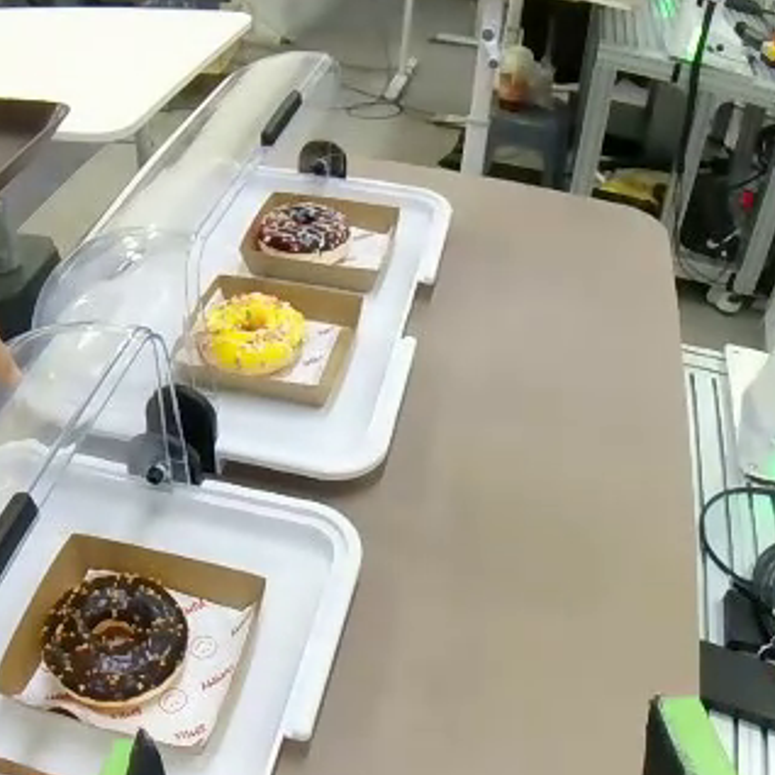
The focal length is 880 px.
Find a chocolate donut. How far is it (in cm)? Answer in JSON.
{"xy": [115, 637], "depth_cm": 54.5}
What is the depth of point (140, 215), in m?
0.618
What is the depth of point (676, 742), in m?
0.113
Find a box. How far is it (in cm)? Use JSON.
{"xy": [359, 271], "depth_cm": 81.9}
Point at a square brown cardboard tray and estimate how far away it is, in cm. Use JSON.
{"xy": [235, 588], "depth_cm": 58.4}
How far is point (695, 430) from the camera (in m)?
0.957
